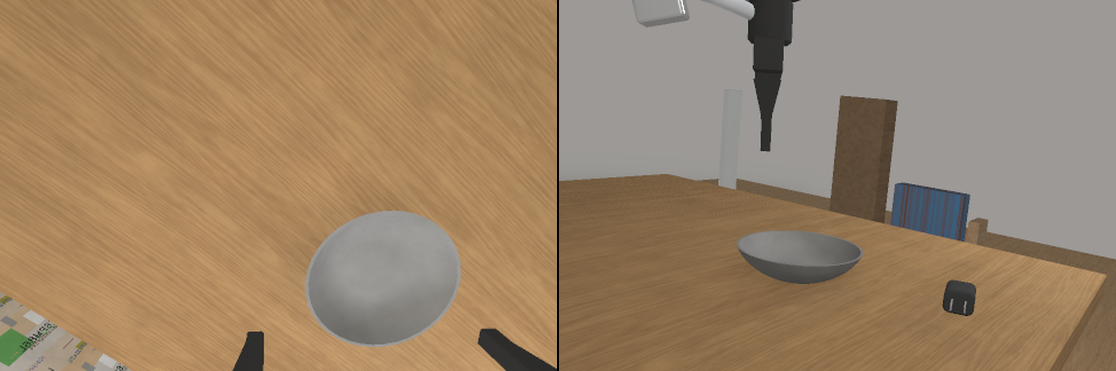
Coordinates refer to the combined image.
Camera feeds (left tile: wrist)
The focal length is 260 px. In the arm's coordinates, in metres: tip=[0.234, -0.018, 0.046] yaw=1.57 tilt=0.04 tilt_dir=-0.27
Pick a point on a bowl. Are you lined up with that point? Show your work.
Bowl: pixel (382, 278)
Going straight down, the gripper lands at: (316, 225)
Offset right in the image ≈ 0.068 m
Offset up in the image ≈ -0.056 m
Image right, in the arm's axes = (cos(yaw), sin(yaw)) = (cos(1.57), sin(1.57)) = (0.001, 1.000)
Image up, in the arm's axes = (-sin(yaw), cos(yaw)) = (-1.000, 0.001)
Move = offset right × image right + offset up × image up = 0.068 × (0.001, 1.000) + (-0.056) × (-1.000, 0.001) = (0.056, 0.068) m
Target = tip + move = (0.234, -0.018) + (0.056, 0.068) = (0.290, 0.050) m
Length of the move = √(0.056² + 0.068²) = 0.088 m
Lined up (within 0.02 m)? 0.088 ≥ 0.02, so no
